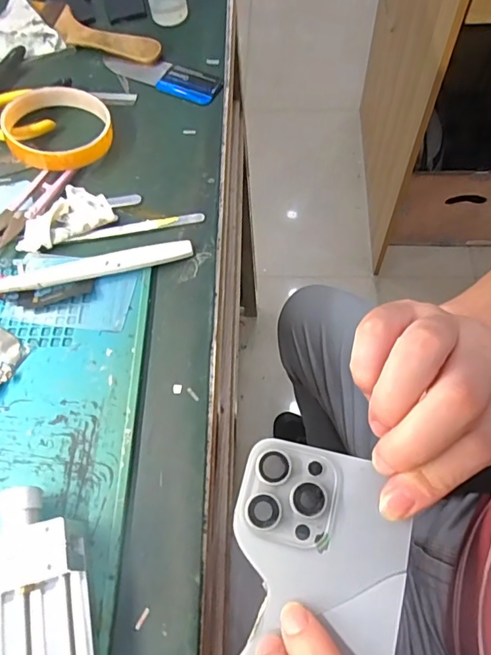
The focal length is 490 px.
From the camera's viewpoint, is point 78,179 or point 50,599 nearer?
point 50,599

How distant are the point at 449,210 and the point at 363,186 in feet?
0.96

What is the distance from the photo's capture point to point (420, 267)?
3.971ft

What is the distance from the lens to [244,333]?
1162 millimetres

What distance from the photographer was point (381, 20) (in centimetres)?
102.5

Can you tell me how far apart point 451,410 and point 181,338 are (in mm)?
182

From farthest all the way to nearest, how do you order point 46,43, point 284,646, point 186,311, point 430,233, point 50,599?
point 430,233
point 46,43
point 186,311
point 50,599
point 284,646

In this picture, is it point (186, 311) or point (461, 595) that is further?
point (461, 595)

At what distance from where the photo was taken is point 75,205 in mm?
362

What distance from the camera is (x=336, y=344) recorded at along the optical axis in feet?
2.00

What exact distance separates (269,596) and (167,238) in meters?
0.24

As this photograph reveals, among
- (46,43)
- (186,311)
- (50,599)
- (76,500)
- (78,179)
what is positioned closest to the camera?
(50,599)

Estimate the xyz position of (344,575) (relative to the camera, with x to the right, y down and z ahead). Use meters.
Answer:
(0.041, 0.104, 0.204)

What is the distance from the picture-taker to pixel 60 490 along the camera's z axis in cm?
27.9

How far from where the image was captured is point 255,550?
0.694 ft

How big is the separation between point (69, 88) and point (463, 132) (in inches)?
45.07

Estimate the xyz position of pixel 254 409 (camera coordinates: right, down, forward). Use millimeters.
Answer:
(20, 179, 1067)

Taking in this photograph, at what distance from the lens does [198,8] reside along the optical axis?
47.0 centimetres

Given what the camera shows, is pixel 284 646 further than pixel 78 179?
No

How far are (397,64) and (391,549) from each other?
3.854 ft

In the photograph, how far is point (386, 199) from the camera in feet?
3.69

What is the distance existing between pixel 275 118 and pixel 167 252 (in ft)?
4.45

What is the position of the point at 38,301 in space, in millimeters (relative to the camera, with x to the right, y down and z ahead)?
(-141, -18, 333)
